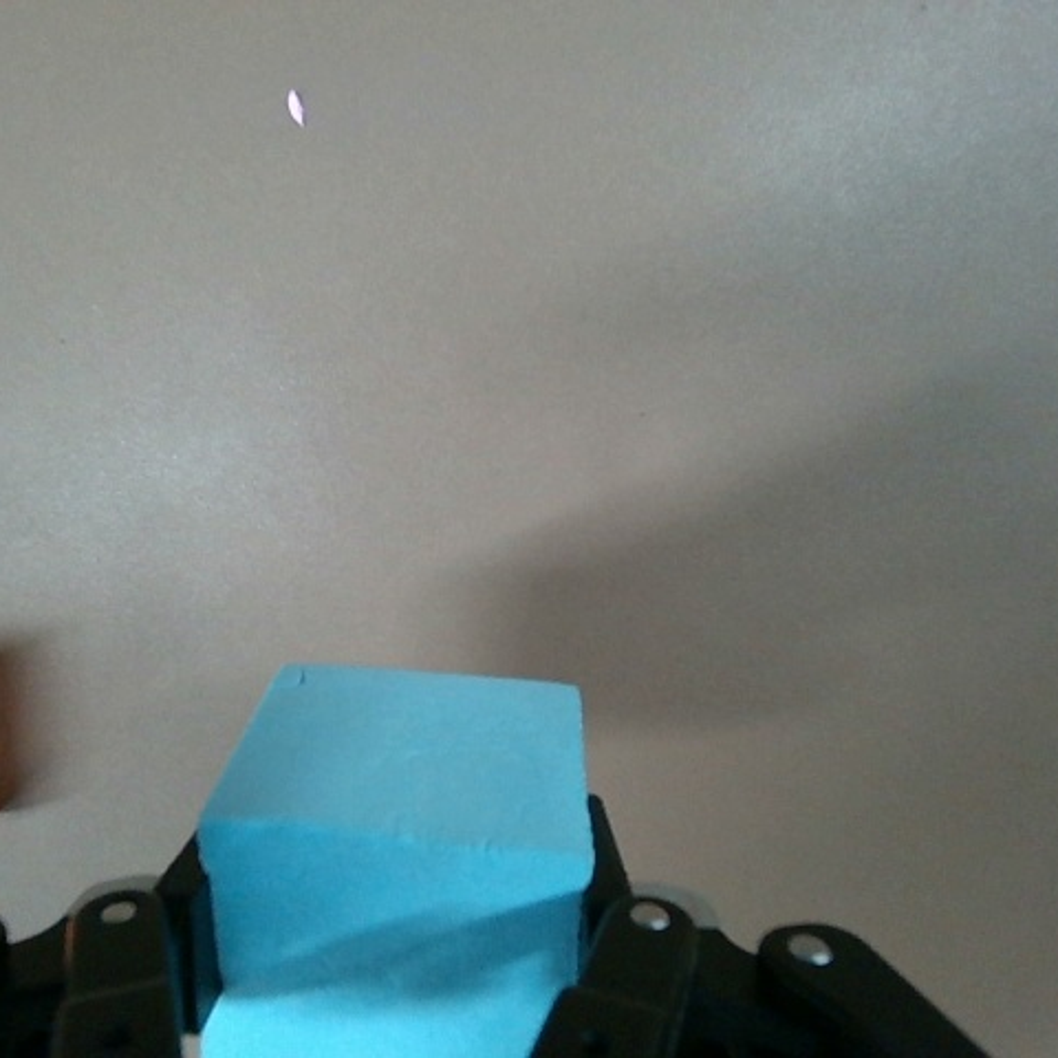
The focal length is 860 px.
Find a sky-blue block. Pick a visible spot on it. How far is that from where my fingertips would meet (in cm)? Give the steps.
Where the fingertips would meet: pixel (409, 861), depth ≈ 16.4 cm
Sky-blue block: pixel (395, 836), depth ≈ 13.1 cm
Ahead = object depth − fingertip depth = 13.1 − 16.4 = -3.3 cm
Right of the fingertips ≈ 0.0 cm
Down from the fingertips ≈ -1.6 cm
Straight-line distance = √(ahead² + right² + down²) = √((-3.3)² + 0.0² + (-1.6)²) = 3.7 cm
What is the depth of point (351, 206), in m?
0.248
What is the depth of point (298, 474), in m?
0.263
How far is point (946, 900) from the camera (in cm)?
27.8
